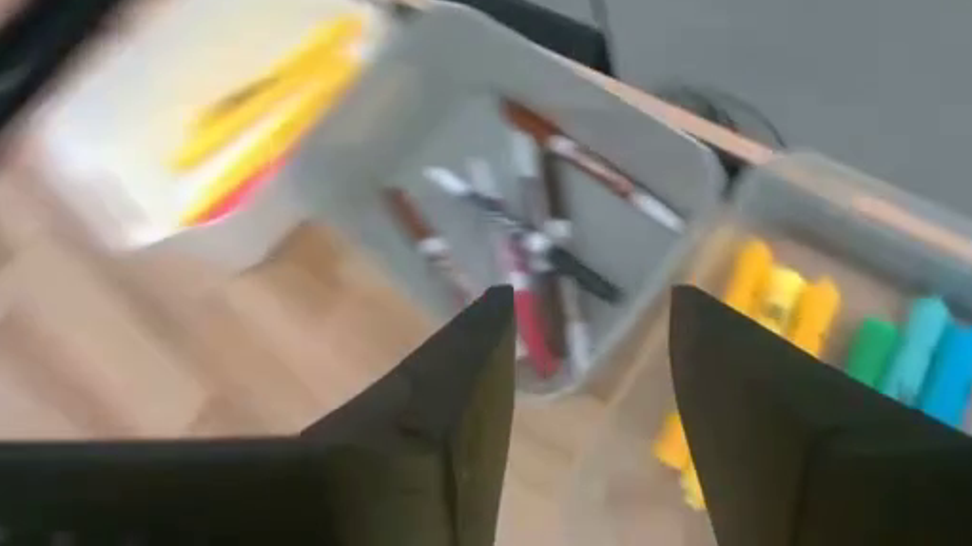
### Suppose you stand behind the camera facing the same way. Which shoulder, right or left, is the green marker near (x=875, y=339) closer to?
right

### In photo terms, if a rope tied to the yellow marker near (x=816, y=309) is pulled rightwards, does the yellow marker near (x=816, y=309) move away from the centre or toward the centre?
away from the centre

